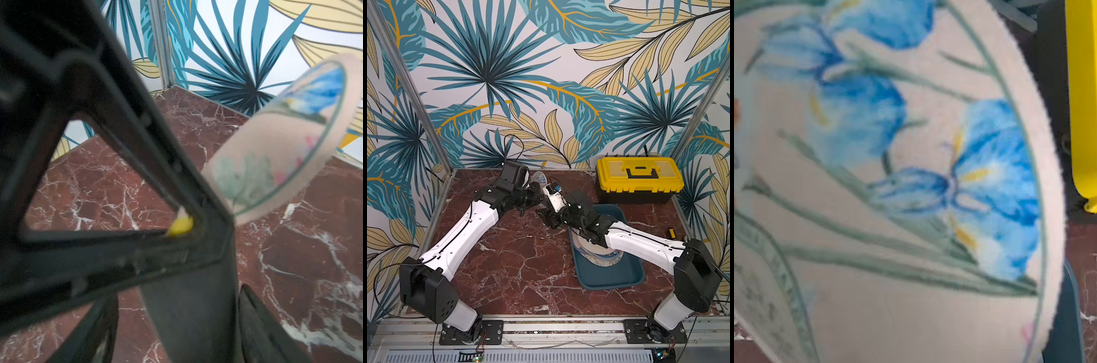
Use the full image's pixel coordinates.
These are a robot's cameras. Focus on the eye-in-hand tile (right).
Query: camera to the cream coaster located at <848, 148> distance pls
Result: Approximately 0.077 metres.
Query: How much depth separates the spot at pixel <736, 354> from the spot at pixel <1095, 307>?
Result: Approximately 0.291 metres.
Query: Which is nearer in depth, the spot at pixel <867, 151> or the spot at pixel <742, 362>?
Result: The spot at pixel <867, 151>.
